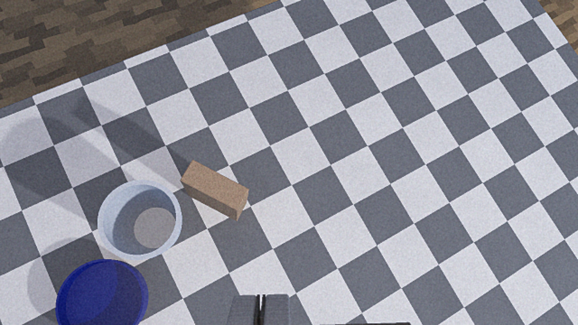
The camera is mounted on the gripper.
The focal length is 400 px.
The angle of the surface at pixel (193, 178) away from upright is 90 degrees.
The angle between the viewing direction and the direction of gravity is 17 degrees.
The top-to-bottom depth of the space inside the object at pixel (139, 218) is 8 cm.
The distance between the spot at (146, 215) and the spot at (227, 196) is 13 cm.
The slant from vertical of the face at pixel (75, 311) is 90 degrees.
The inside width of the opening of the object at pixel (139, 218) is 7 cm.
